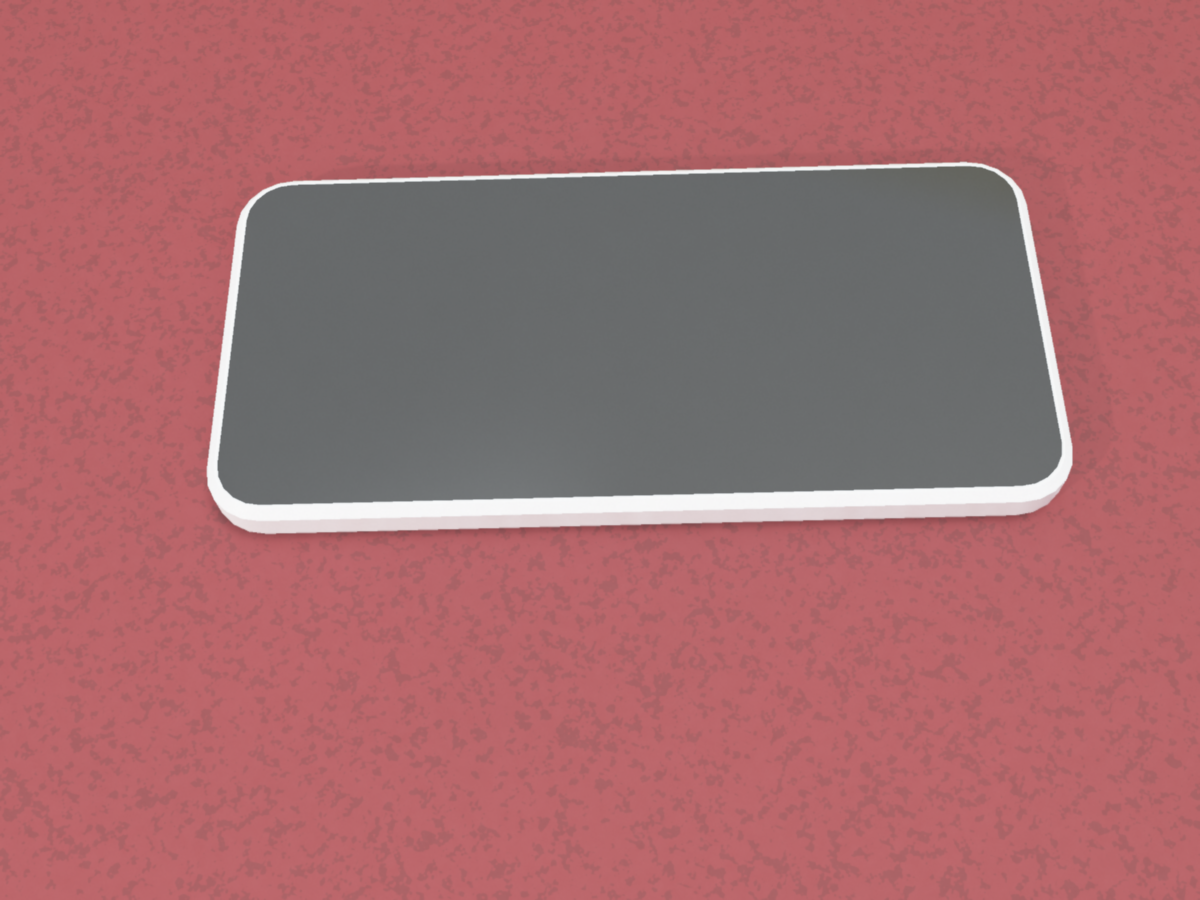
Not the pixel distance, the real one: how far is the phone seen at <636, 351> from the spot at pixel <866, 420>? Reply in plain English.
I'd say 4.0 cm.
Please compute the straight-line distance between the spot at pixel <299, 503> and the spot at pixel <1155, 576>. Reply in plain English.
Estimated: 13.8 cm.
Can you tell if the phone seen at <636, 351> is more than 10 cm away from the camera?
yes
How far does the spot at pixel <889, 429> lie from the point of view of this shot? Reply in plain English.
Approximately 23.7 cm.
